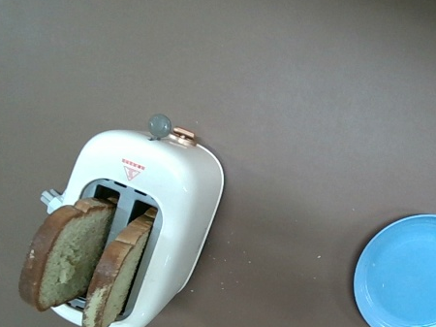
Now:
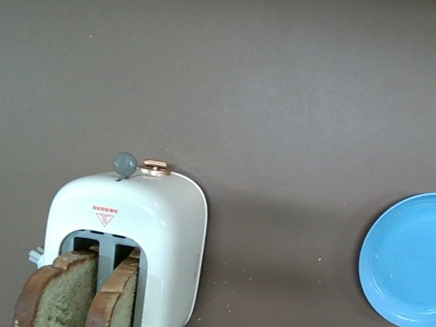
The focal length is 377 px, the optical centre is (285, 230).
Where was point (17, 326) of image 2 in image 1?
[33, 255]
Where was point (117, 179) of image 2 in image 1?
[150, 138]
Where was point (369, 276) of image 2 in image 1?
[363, 282]
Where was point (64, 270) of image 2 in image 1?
[84, 213]
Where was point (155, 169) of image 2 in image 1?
[183, 137]
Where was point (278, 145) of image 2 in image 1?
[303, 140]
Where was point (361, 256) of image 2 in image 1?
[359, 262]
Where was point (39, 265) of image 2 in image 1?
[49, 207]
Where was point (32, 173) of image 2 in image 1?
[61, 117]
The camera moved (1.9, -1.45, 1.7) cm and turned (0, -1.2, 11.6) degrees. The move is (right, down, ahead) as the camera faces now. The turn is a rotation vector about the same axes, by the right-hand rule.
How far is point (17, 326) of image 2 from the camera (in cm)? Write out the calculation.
In image 1: (33, 255)
Lens distortion: small
With the camera's turn undone = (33, 255) rotated by (0, 1.2, -11.6) degrees = (54, 303)
Parallax in x = 54 - 17 = 37 px
Pixels from centre = 54 - 285 = -231 px
Depth = (focal length * move right - pixels from centre * move ahead) / parallax = (377 * 1.9 - (-231) * 1.7) / 37 = (716.3 - (-392.7)) / 37 = 1109 / 37 = 30.0 cm
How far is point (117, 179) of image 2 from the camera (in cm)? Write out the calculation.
In image 1: (150, 138)
Lens distortion: small
With the camera's turn undone = (150, 138) rotated by (0, 1.2, -11.6) degrees = (143, 167)
Parallax in x = 143 - 117 = 26 px
Pixels from centre = 143 - 285 = -142 px
Depth = (focal length * move right - pixels from centre * move ahead) / parallax = (377 * 1.9 - (-142) * 1.7) / 26 = (716.3 - (-241.4)) / 26 = 957.7 / 26 = 36.8 cm
